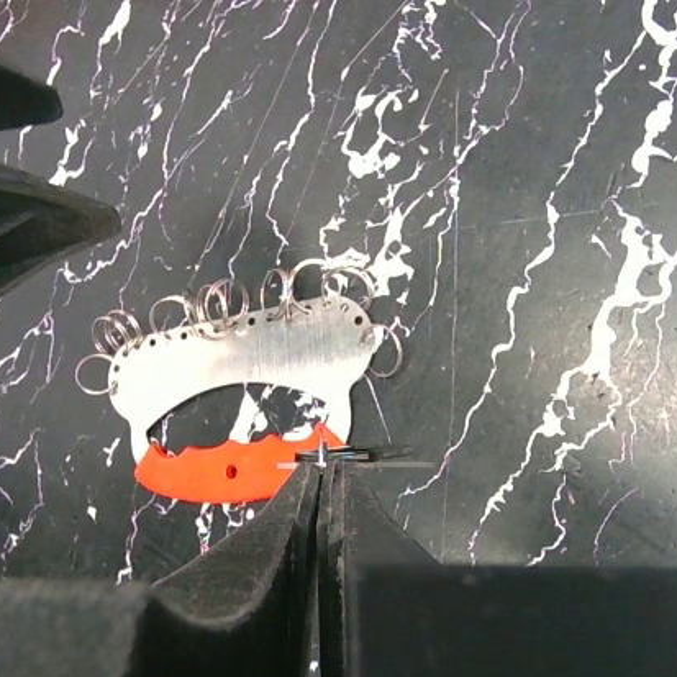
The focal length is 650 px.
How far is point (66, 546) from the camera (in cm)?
34.4
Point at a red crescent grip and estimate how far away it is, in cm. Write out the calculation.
Location: (231, 471)
Edges: (237, 443), (244, 501)
Apparent size = √((244 - 237)² + (501 - 443)²) = 58 px
Physical size ≈ 2.8 cm
Depth = focal length × physical size / apparent size = 650 × 2.8 / 58 = 31.4 cm
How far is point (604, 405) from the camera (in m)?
0.244
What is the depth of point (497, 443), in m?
0.258
